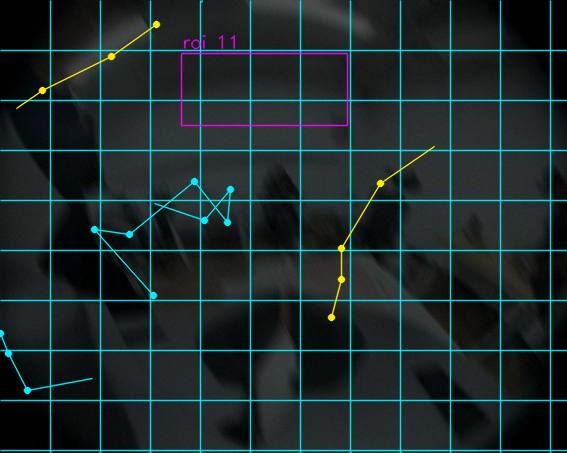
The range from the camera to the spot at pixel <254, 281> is 0.8ft.
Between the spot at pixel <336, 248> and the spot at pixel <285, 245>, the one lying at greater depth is the spot at pixel <285, 245>.
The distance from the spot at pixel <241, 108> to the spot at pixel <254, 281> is 8.7ft.
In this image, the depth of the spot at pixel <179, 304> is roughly 3.7ft.
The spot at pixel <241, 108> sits 5.7ft from the camera.
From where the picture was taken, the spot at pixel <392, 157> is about 6.0ft away.
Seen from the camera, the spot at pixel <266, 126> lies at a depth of 6.4ft.
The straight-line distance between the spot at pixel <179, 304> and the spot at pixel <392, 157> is 12.3ft.
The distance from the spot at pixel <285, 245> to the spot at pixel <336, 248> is 2.4ft.
